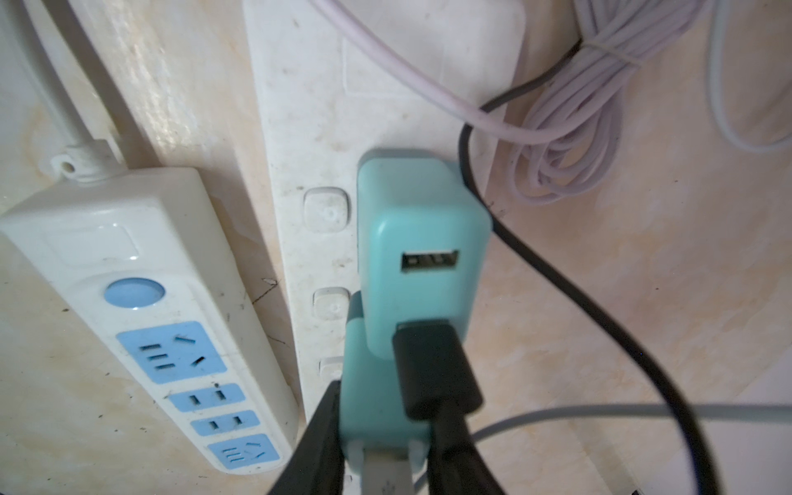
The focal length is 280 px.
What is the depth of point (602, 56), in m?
0.097
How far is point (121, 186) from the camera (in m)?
0.093
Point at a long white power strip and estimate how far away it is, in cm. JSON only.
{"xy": [125, 241], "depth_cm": 9.3}
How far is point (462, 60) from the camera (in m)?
0.081
